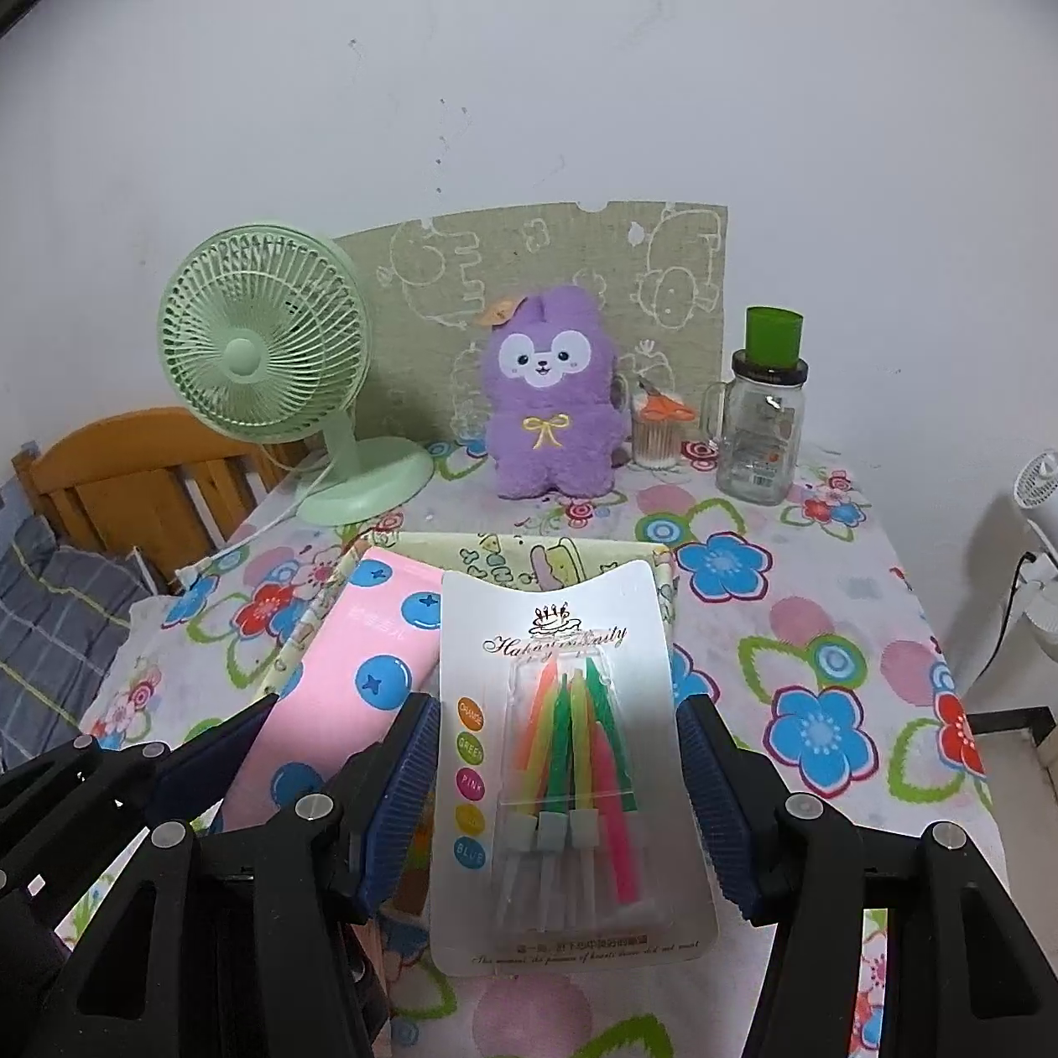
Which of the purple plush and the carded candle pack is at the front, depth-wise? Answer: The carded candle pack
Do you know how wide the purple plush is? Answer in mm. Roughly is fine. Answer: Around 128mm
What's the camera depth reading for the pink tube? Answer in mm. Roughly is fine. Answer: Around 137mm
